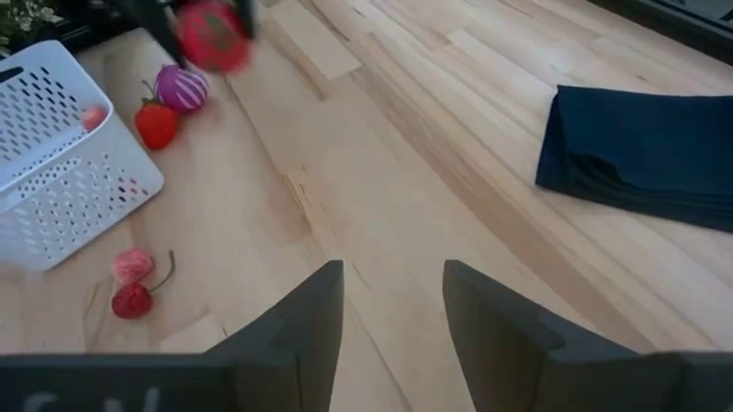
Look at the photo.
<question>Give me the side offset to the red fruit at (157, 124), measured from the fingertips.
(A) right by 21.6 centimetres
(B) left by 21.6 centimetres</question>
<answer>(B)</answer>
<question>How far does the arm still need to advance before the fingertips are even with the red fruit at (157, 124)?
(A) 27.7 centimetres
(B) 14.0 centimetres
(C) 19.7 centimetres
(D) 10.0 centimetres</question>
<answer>(A)</answer>
